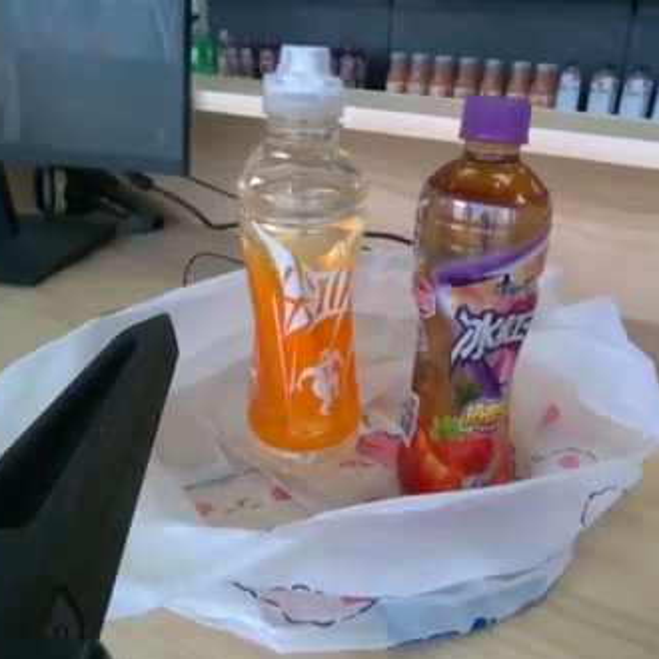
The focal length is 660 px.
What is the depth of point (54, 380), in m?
0.328
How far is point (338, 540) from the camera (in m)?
0.279
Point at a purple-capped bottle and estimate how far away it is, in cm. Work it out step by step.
Location: (478, 300)
Endpoints: (415, 291), (538, 302)
Apparent size = √((538 − 415)² + (302 − 291)²) = 123 px
Real size ≈ 5.9 cm
Depth = focal length × real size ÷ apparent size = 660 × 5.9 ÷ 123 = 31.7 cm
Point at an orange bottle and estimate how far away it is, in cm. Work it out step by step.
Location: (302, 280)
Endpoints: (244, 258), (358, 258)
Apparent size = 358 − 244 = 114 px
Real size ≈ 5.9 cm
Depth = focal length × real size ÷ apparent size = 660 × 5.9 ÷ 114 = 34.2 cm
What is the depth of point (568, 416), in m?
0.389
